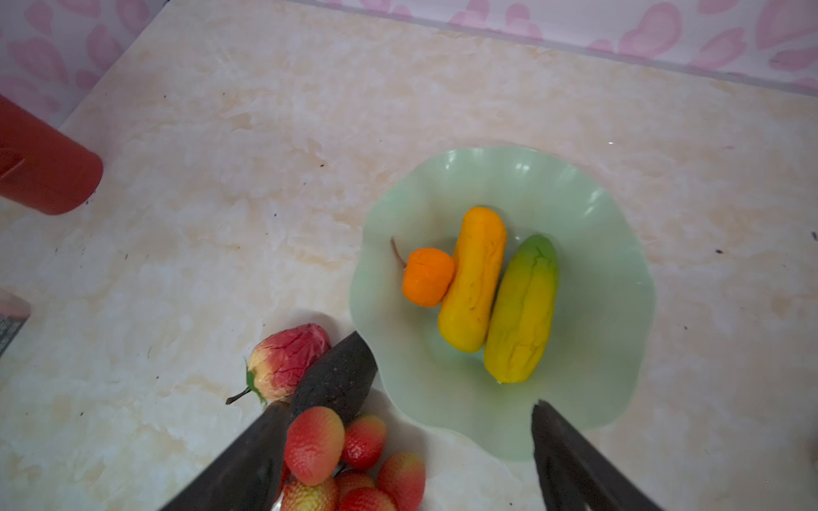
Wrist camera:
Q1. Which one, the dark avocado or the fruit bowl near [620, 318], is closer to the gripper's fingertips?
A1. The dark avocado

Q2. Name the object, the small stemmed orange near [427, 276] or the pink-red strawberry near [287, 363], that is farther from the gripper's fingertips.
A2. The pink-red strawberry

